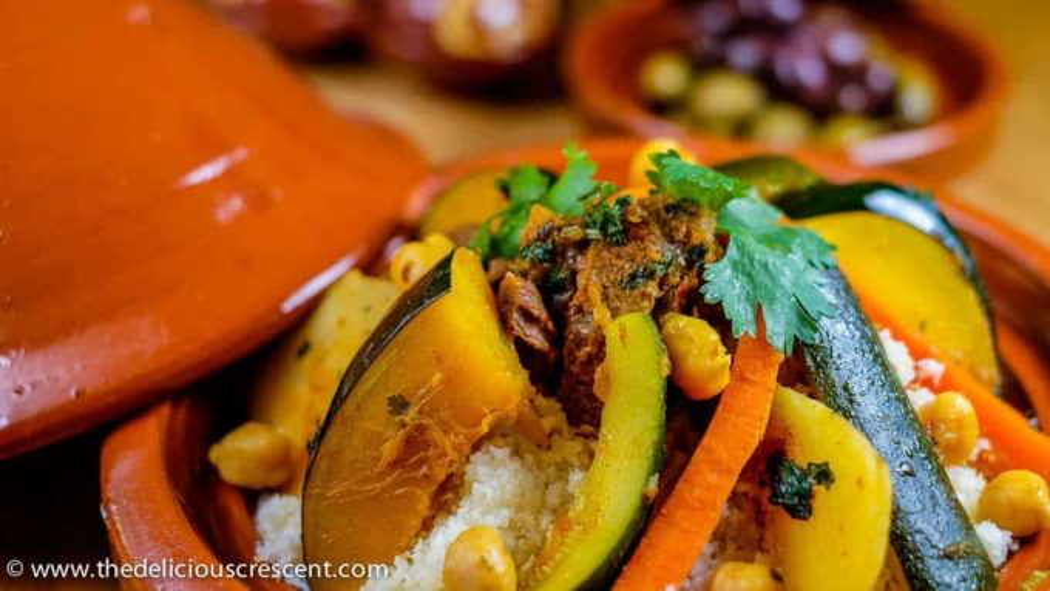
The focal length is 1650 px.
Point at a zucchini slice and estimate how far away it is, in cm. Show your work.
Position in the image: (891, 209)
Edge pixels: (786, 193), (976, 263)
Size in pixels = sqrt((976 - 786)**2 + (263 - 193)**2) = 202 px
Real size ~ 4.5 cm
Depth = focal length * real size / size in pixels = 1650 * 4.5 / 202 = 36.8 cm
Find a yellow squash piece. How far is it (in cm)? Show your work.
Position in the image: (317, 363)
Edge pixels: (283, 488), (366, 276)
Size in pixels = sqrt((366 - 283)**2 + (488 - 276)**2) = 228 px
Real size ~ 5.0 cm
Depth = focal length * real size / size in pixels = 1650 * 5.0 / 228 = 36.2 cm
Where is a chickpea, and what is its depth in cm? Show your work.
Position in the image: (695, 355)
Edge pixels: (674, 312), (715, 395)
Size in pixels = sqrt((715 - 674)**2 + (395 - 312)**2) = 93 px
Real size ~ 1.7 cm
Depth = focal length * real size / size in pixels = 1650 * 1.7 / 93 = 30.2 cm
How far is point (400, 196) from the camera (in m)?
0.406
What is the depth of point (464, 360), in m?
0.306
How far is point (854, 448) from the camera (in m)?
0.303
